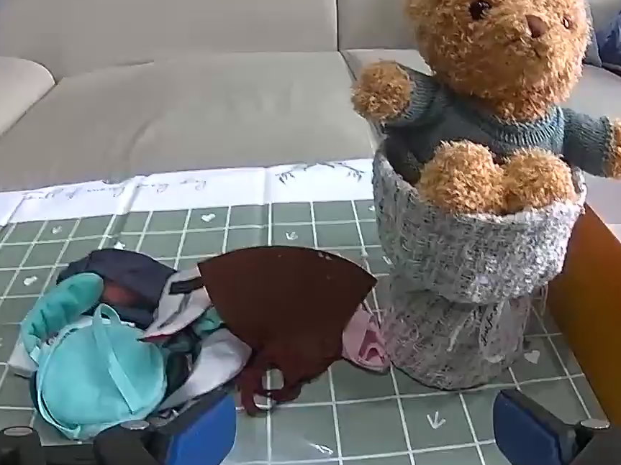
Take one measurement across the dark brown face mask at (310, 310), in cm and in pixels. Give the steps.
Physical size ≈ 10.6 cm
Edges: (236, 335), (369, 292)
Size in pixels = √((369 - 236)² + (335 - 292)²) = 140 px
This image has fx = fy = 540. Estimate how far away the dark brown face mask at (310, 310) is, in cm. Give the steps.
Distance = focal length · physical size / size in pixels = 540 · 10.6 / 140 = 40.9 cm
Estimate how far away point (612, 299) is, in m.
0.359
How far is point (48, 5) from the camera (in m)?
1.068
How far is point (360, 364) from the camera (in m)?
0.400
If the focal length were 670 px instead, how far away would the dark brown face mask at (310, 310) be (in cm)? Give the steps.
Distance = focal length · physical size / size in pixels = 670 · 10.6 / 140 = 50.7 cm
